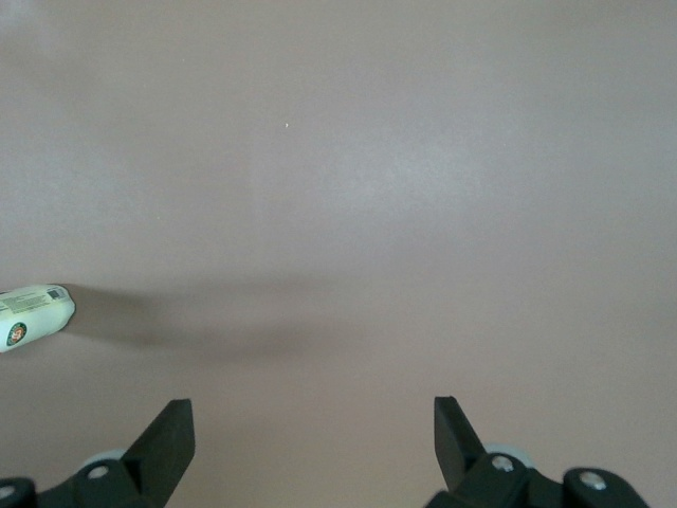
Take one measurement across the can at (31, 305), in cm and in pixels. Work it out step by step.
Real size ≈ 7.4 cm
Edge pixels: (26, 286), (40, 338)
Apparent size = √((40 - 26)² + (338 - 286)²) = 54 px
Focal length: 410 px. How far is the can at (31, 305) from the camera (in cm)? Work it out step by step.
Depth = focal length × real size / apparent size = 410 × 7.4 / 54 = 56.2 cm
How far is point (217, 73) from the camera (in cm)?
57.6
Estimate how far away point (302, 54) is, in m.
0.574
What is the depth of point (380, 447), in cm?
62.9
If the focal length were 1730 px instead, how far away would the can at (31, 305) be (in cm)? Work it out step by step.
Depth = focal length × real size / apparent size = 1730 × 7.4 / 54 = 237.1 cm
